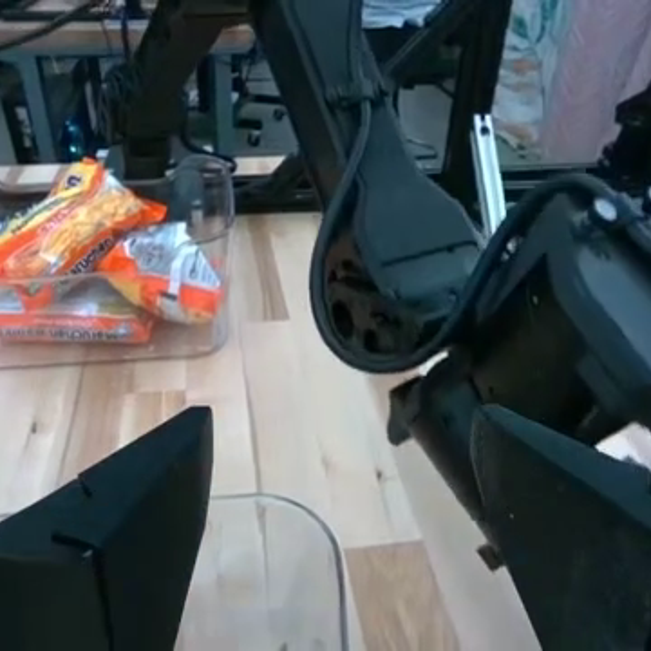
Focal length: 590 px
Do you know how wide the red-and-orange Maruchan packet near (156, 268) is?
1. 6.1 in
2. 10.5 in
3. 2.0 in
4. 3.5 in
4.

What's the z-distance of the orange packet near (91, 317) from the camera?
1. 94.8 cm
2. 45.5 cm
2.

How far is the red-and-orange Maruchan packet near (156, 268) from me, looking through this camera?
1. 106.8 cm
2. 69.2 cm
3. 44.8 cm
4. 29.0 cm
3.

